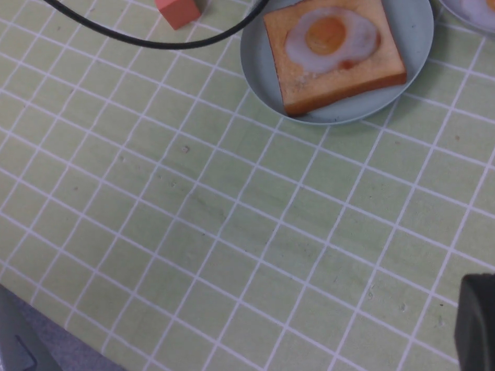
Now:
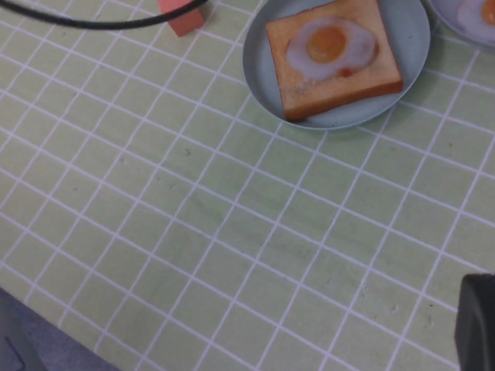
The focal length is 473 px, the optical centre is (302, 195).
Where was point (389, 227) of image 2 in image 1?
[395, 224]
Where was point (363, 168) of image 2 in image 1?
[367, 163]
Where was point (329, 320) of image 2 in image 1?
[336, 319]
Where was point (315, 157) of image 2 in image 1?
[318, 153]
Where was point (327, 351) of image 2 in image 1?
[335, 352]
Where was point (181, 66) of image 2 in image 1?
[178, 60]
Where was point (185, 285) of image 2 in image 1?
[190, 285]
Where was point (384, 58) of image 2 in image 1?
[386, 49]
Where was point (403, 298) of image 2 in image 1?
[412, 297]
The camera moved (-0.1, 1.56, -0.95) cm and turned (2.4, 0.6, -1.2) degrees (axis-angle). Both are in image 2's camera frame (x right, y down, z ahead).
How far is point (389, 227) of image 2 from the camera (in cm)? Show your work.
In image 1: (395, 224)
Lens distortion: small
Without the rotation = (395, 224) rotated by (-2.4, -0.6, 1.2) degrees = (389, 246)
Shift in y = 246 − 227 = 19 px
Pixels from centre = 246 − 195 = 51 px
Depth = (focal length × move down − pixels from centre × move ahead) ÷ shift = (473 × 1.56 − 51 × (-0.95)) ÷ 19 = (737.88 − (-48.45)) ÷ 19 = 786.33 ÷ 19 = 41.4 cm
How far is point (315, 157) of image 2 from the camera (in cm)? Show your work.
In image 1: (318, 153)
Lens distortion: small
Without the rotation = (318, 153) rotated by (-2.4, -0.6, 1.2) degrees = (314, 173)
Shift in y = 173 − 157 = 16 px
Pixels from centre = 173 − 195 = -22 px
Depth = (focal length × move down − pixels from centre × move ahead) ÷ shift = (473 × 1.56 − (-22) × (-0.95)) ÷ 16 = (737.88 − 20.9) ÷ 16 = 716.98 ÷ 16 = 44.8 cm
